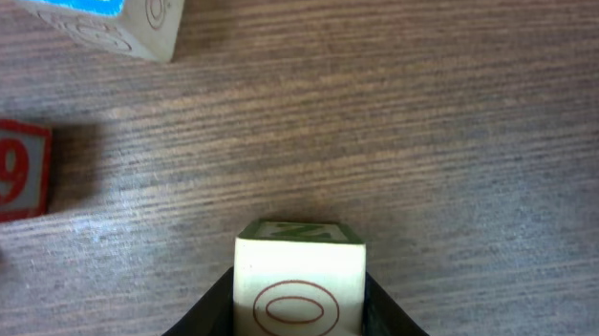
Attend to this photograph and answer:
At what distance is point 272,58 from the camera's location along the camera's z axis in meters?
0.10

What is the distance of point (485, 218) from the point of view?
0.10 metres

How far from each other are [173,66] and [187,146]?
0.03m

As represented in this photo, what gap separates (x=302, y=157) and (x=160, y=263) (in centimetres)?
5.7

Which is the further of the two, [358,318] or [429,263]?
[429,263]

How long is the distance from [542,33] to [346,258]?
101 mm

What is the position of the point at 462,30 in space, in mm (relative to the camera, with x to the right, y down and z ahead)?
(55, -46, 103)

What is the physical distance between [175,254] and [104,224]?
0.03 meters

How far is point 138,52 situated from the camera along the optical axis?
95 millimetres

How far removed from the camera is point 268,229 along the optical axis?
0.09 m

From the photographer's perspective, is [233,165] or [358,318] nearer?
[358,318]

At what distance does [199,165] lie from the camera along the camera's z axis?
0.10 metres

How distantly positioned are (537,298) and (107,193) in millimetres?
145

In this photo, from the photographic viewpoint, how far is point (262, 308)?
7.4cm

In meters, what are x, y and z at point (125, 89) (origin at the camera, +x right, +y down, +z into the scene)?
(-0.057, -0.026, 0.101)

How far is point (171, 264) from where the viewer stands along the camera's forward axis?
9.9 centimetres

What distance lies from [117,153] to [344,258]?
3.13 inches

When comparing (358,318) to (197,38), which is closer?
(358,318)

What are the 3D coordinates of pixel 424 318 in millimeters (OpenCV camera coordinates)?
(41, 49, 100)

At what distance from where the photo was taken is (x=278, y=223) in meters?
0.10

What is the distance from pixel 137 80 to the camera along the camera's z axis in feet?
0.33
